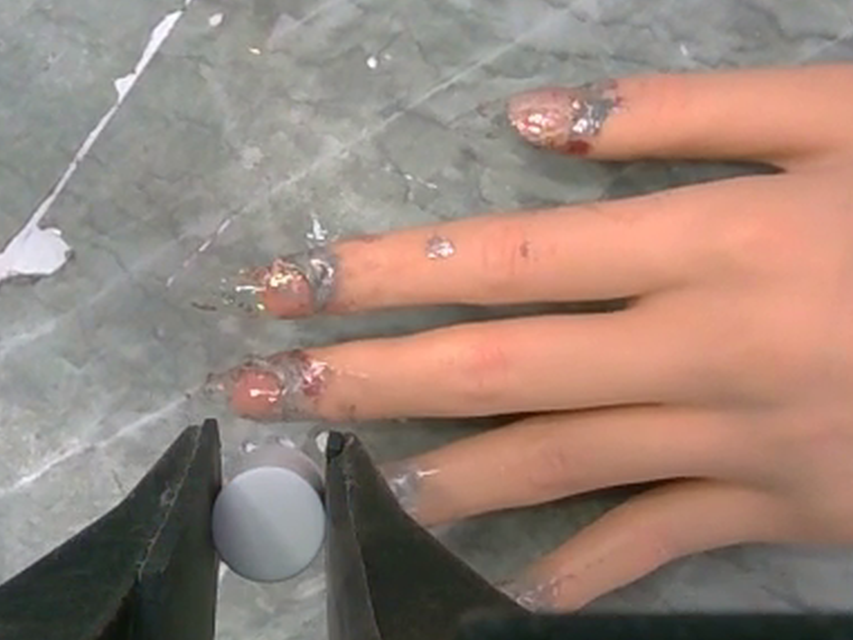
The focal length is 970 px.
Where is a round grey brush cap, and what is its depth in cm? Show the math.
Pixel: (267, 509)
Edges: (269, 446), (269, 580)
Apparent size = 580 - 446 = 134 px
Real size ≈ 1.9 cm
Distance = focal length × real size / apparent size = 970 × 1.9 / 134 = 13.8 cm
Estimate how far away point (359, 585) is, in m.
0.086
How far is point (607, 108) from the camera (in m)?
0.182
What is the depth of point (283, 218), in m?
0.210
